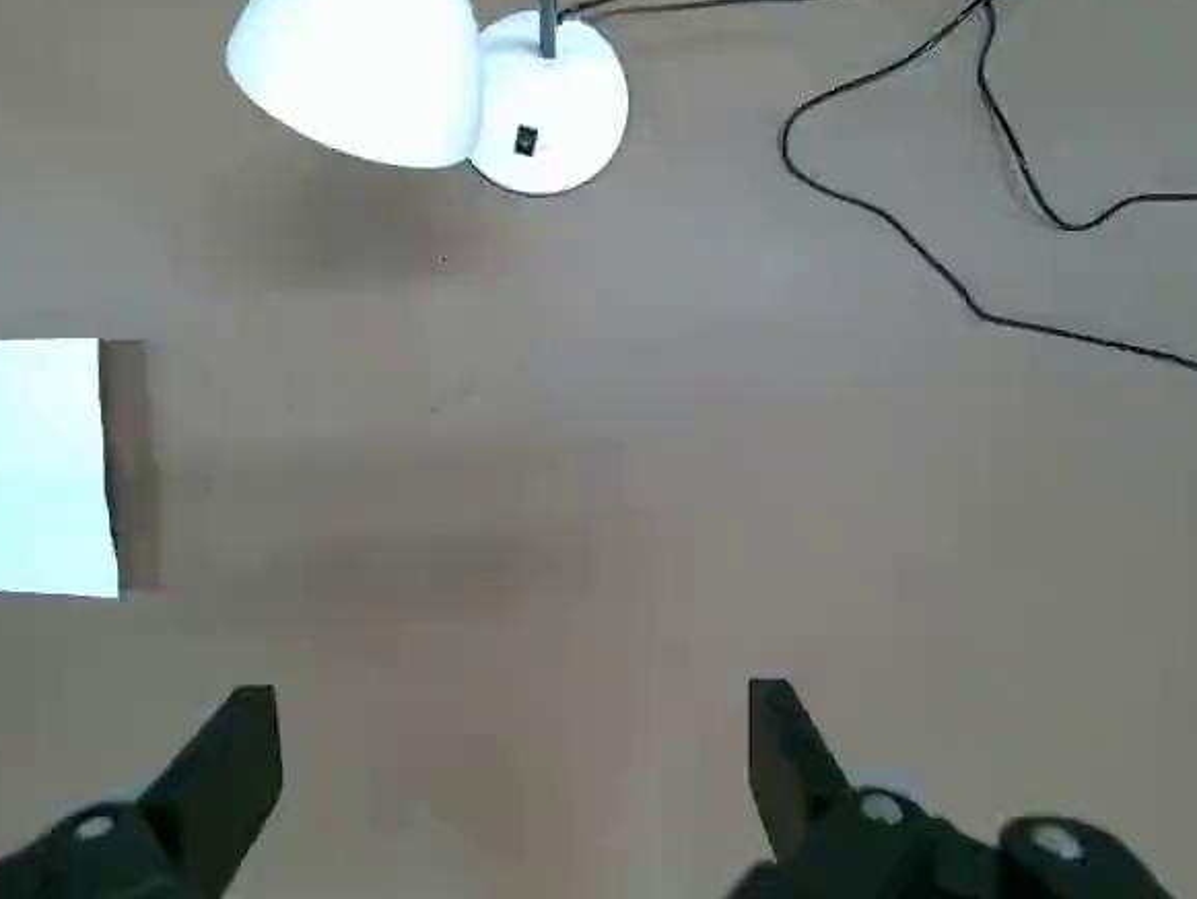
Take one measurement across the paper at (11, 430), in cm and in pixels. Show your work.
True size: about 20.9 cm
Edge pixels: (11, 343), (11, 590)
Apparent size = 590 - 343 = 247 px
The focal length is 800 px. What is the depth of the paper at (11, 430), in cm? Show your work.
Distance from the camera = focal length * true size / apparent size = 800 * 20.9 / 247 = 67.7 cm
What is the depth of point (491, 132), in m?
0.619
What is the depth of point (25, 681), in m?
0.678
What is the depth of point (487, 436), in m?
0.653
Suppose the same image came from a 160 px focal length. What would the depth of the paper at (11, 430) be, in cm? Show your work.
Distance from the camera = focal length * true size / apparent size = 160 * 20.9 / 247 = 13.5 cm
